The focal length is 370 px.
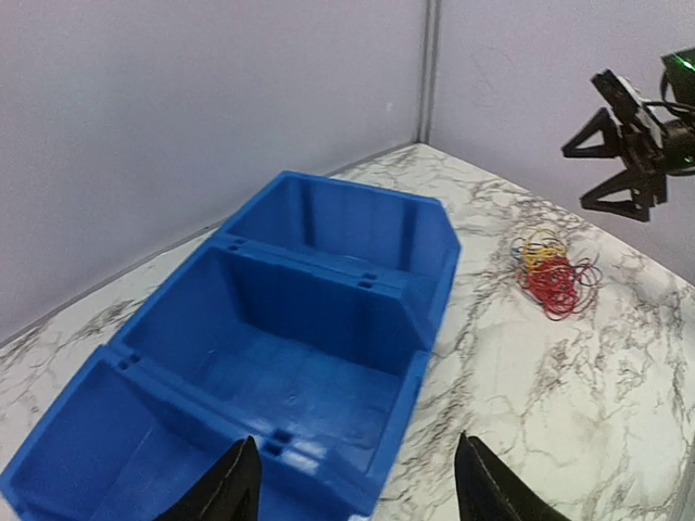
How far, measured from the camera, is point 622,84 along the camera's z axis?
24.3cm

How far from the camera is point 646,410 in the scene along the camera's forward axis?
301mm

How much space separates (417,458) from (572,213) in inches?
23.27

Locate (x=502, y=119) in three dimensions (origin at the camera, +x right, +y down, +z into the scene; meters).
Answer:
(0.307, -0.306, 0.676)

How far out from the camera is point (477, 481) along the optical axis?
73 mm

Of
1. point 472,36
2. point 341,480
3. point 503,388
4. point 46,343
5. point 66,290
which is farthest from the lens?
point 472,36

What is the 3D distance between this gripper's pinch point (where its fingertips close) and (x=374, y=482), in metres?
0.16

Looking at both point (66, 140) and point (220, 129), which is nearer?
point (66, 140)

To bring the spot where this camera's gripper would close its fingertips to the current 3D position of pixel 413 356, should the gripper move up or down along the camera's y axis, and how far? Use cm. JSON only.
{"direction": "down", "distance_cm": 2.6}

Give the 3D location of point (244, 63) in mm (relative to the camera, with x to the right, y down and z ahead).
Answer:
(-162, -304, 471)

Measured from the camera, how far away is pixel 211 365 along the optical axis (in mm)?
364

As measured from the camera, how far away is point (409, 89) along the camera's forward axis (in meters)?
0.74

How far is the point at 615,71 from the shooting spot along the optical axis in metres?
0.45

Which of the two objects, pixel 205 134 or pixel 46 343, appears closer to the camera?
pixel 46 343

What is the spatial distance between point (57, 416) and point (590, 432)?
0.48 metres

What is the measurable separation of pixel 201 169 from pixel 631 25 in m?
0.74

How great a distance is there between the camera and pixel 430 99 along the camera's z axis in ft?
2.55

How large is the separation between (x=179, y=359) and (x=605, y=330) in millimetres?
500

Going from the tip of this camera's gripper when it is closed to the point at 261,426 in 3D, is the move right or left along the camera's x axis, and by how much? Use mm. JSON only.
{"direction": "left", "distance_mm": 58}

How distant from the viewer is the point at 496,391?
1.124 ft

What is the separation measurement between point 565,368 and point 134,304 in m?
0.54

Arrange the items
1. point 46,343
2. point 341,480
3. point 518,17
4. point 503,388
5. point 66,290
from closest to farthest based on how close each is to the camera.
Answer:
point 341,480 → point 503,388 → point 46,343 → point 66,290 → point 518,17

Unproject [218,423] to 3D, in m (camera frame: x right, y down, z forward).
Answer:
(-0.084, 0.097, 0.204)

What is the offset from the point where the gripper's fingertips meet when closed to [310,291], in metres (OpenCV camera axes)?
(-0.040, -0.032, 0.233)

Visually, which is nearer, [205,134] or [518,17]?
[205,134]

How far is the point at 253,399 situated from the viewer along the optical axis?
336 millimetres

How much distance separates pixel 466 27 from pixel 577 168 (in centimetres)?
36.3
